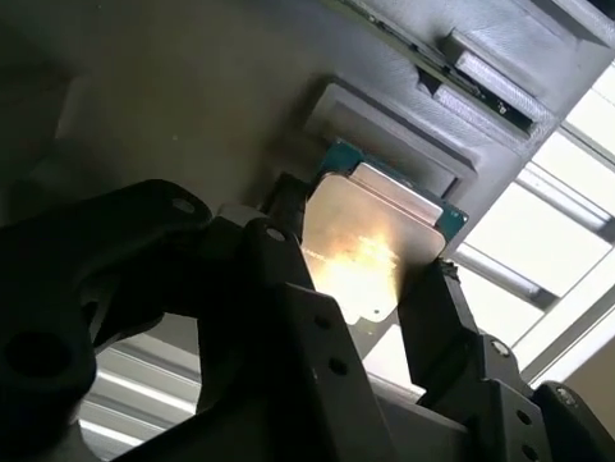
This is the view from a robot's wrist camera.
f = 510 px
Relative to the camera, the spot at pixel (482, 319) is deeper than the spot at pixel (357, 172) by 8cm.
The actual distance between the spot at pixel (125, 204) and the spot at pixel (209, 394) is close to 4cm.
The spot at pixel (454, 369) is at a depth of 12cm.
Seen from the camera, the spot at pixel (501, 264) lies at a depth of 20cm.
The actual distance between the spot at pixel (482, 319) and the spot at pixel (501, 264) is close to 3cm.
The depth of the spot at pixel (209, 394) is 9cm.
